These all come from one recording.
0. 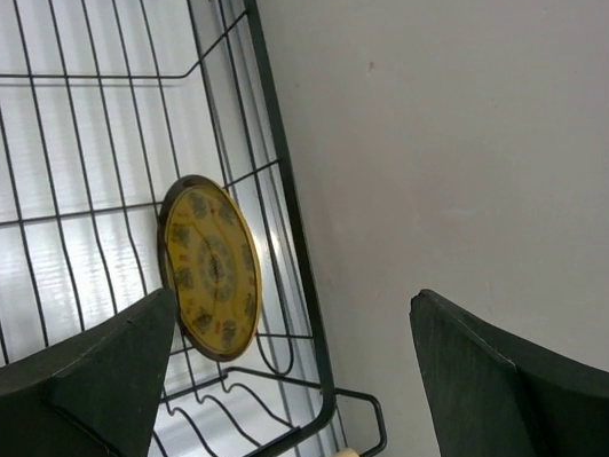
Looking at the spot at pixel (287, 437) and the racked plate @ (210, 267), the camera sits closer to the spot at pixel (287, 437).
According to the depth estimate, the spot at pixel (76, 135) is 376 mm from the camera.
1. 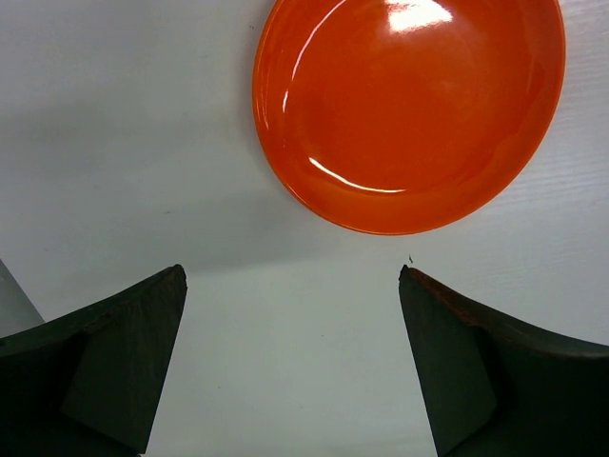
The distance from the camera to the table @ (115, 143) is 212 mm.
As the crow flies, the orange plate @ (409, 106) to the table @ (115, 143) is 166 mm.
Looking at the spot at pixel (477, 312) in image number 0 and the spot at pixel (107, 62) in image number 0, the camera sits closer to the spot at pixel (477, 312) in image number 0.
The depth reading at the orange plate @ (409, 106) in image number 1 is 199 mm.
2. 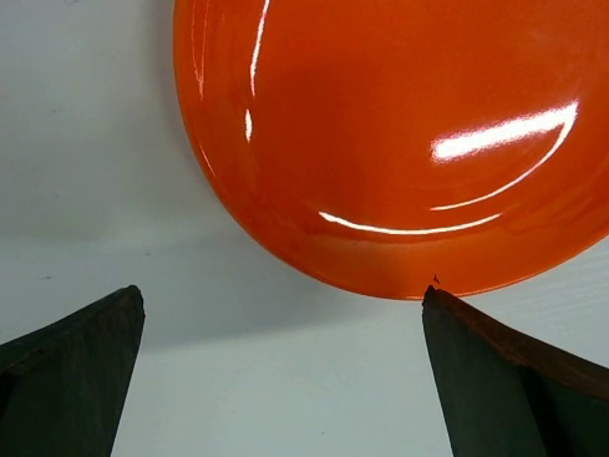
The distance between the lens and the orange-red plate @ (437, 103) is 146 mm.
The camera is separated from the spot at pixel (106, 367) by 122 mm.
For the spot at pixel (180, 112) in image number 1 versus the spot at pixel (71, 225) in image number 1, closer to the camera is the spot at pixel (180, 112) in image number 1.
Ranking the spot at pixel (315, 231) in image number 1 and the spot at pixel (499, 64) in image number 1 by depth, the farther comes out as the spot at pixel (315, 231) in image number 1.
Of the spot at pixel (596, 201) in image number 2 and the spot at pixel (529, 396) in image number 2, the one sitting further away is the spot at pixel (596, 201) in image number 2.
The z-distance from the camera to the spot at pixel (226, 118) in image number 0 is 455 mm.
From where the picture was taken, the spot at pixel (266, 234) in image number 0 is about 473 mm away.
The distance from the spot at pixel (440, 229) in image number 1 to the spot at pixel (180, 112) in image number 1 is 170 mm.
